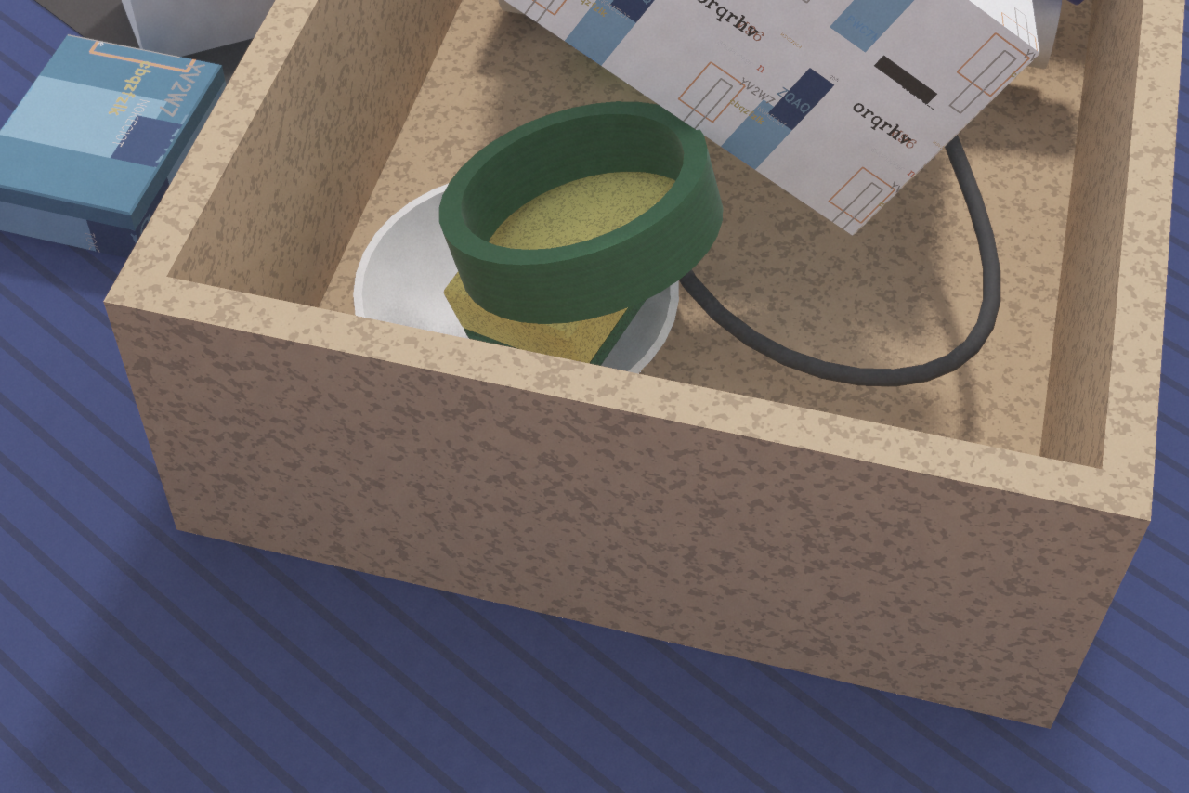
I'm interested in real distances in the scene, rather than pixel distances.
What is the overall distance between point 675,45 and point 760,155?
0.049m

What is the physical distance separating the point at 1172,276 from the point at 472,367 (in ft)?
1.063

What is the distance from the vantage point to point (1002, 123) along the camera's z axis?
72.1 centimetres

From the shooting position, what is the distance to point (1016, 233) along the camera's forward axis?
682mm

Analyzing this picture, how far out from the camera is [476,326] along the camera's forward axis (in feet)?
1.990

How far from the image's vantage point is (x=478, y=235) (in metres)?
0.586

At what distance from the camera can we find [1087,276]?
586 mm

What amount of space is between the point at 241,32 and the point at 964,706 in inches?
16.62

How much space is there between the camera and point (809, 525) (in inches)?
19.61

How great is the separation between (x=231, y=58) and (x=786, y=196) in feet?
0.816

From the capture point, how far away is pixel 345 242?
66.9cm

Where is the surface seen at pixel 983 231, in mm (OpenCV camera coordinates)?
(141, -60, 623)

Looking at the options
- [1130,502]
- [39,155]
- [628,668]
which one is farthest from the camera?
[39,155]

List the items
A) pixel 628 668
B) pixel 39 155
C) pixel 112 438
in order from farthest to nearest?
1. pixel 39 155
2. pixel 112 438
3. pixel 628 668

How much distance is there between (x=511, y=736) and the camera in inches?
21.60

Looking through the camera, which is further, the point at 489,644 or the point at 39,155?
the point at 39,155

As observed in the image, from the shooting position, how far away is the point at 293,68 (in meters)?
0.574

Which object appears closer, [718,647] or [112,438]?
[718,647]

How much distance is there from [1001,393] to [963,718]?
0.134 m

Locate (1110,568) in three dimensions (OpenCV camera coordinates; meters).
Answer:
(0.144, 0.048, 0.478)

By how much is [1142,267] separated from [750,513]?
139 millimetres

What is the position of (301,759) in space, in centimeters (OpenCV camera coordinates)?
(-9.3, 11.5, 54.3)

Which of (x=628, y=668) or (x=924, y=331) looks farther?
(x=924, y=331)
